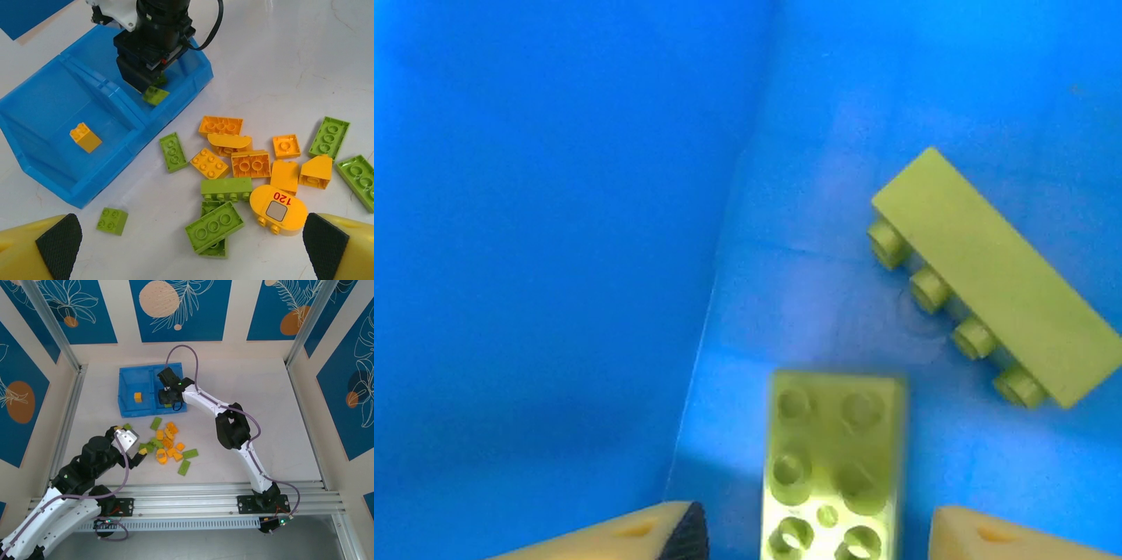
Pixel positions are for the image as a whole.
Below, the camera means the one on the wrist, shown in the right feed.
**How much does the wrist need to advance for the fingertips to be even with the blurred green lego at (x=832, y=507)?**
1.0 in

